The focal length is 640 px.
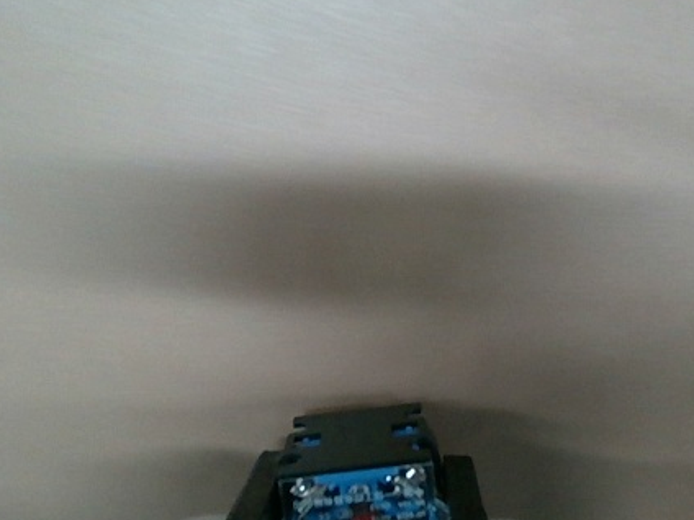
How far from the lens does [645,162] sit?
0.15 meters

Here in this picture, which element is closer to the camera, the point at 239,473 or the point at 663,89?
the point at 663,89

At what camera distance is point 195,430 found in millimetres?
169

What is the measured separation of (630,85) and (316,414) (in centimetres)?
11.2

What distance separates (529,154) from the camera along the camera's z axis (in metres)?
0.15

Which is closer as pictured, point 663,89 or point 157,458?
point 663,89

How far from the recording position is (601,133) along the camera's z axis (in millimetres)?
148

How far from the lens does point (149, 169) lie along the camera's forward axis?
0.15m

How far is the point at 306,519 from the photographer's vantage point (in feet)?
0.45

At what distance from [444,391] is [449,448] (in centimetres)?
1.7

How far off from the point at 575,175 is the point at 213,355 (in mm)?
100

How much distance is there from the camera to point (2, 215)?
0.507 feet

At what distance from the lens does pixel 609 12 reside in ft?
0.46

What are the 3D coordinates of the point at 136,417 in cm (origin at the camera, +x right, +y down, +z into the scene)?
(-5.4, 4.1, 16.8)

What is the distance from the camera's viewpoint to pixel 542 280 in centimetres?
15.7

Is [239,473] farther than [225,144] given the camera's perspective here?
Yes

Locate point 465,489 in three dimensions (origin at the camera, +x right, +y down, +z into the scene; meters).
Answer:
(0.026, 0.051, 0.139)

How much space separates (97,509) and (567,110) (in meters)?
0.16

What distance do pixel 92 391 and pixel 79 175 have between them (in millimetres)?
55

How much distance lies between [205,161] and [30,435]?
8.5 cm

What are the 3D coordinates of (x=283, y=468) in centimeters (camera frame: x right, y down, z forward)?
(-1.4, 4.6, 14.1)
